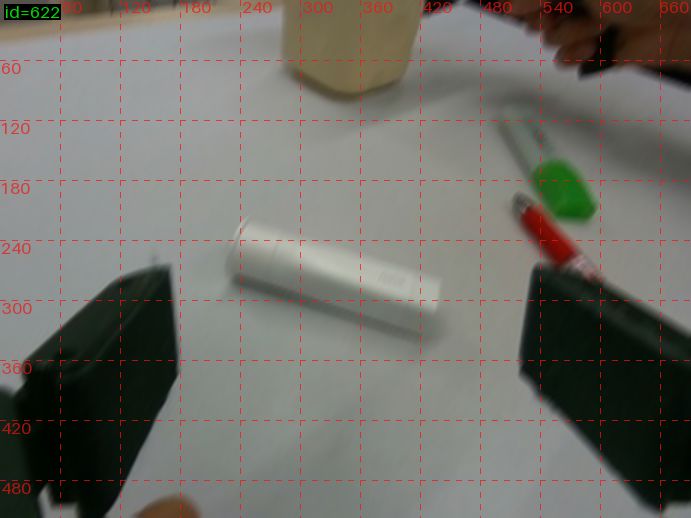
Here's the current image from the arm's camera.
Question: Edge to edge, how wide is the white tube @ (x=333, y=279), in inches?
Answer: about 1.0 inches

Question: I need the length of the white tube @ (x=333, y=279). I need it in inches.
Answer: about 3.5 inches

